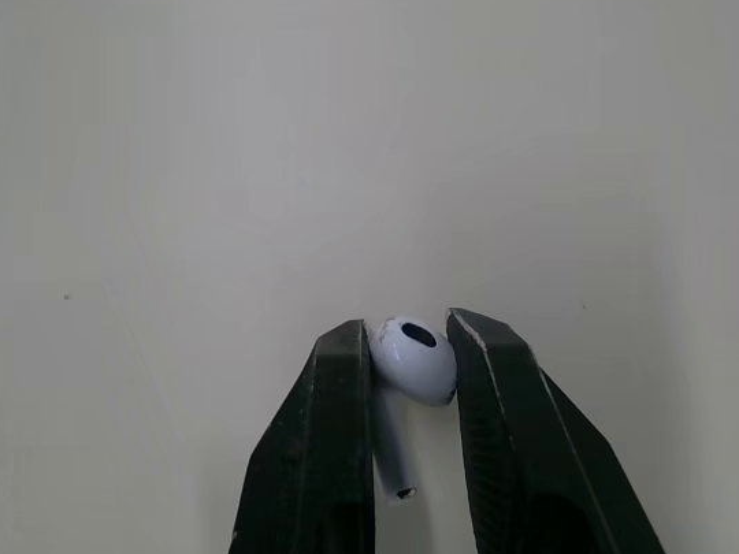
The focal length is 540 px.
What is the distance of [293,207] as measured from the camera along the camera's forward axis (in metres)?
0.111

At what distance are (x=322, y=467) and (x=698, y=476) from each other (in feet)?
0.263

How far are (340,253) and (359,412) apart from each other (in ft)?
0.149

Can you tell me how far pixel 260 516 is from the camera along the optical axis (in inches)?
2.36

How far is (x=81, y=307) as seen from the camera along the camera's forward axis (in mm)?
113

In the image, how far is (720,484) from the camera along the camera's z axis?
0.333 ft

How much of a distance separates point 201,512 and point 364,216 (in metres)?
0.067

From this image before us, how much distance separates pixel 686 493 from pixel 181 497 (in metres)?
0.098

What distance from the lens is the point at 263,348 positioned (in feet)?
0.351

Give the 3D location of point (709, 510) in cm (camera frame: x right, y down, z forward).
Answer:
(6.5, 4.5, 10.1)

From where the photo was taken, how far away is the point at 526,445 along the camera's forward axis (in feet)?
0.210

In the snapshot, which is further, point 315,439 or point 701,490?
point 701,490

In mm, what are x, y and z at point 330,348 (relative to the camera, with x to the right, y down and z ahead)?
(-6, 11, 82)

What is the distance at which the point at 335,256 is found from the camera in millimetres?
109

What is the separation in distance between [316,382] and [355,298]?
1.35 inches

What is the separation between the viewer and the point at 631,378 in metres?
0.104

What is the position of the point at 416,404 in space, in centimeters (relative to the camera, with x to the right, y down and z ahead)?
(0.9, 2.4, 10.1)

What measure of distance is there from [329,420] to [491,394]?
0.022 m

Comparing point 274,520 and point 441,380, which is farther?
point 441,380

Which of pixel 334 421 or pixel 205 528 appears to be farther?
pixel 205 528

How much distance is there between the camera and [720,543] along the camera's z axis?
10.0 centimetres
